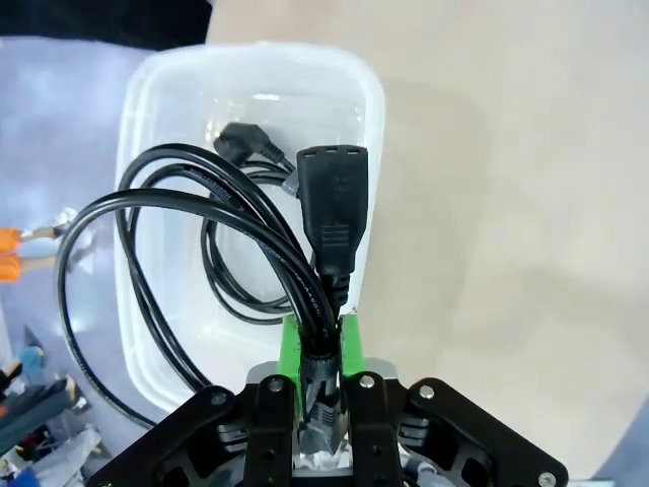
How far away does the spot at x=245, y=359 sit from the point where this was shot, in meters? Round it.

Roughly 0.41 meters.

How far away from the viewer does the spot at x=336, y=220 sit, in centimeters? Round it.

The spot at x=336, y=220 sits about 12 centimeters away.

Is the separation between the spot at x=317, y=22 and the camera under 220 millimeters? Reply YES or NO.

NO

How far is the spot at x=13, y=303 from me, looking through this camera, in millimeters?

Maybe 2224 millimeters.

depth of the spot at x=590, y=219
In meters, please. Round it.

Roughly 0.28 meters from the viewpoint.

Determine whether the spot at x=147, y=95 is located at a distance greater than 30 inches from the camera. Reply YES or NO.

NO

